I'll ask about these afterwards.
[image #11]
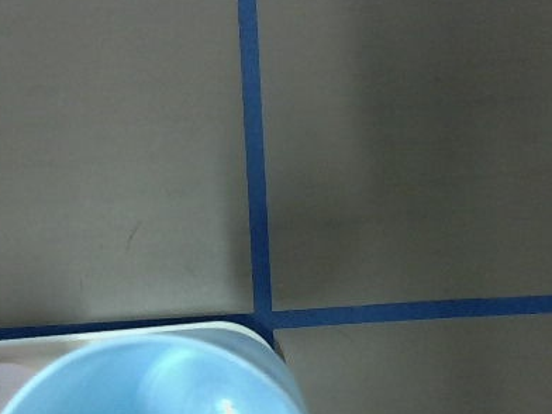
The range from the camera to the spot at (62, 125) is 384 mm.
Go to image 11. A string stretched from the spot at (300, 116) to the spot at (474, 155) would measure 103 mm.
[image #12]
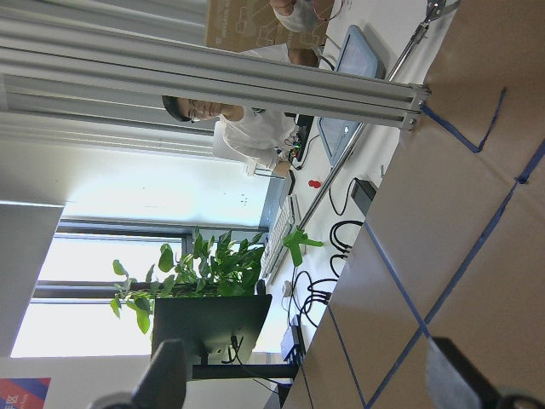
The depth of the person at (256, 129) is 1699 mm.
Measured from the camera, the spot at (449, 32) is 576 mm away.
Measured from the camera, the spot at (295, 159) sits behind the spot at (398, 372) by 926 mm.
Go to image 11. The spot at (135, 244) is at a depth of 383 mm.
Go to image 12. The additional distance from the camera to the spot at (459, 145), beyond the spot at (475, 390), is 435 mm.
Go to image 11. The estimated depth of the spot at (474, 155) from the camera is 380 mm.
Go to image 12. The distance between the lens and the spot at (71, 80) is 485 mm.
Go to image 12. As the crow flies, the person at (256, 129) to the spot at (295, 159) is 244 mm.
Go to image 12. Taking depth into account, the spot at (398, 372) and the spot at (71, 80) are 659 mm apart.
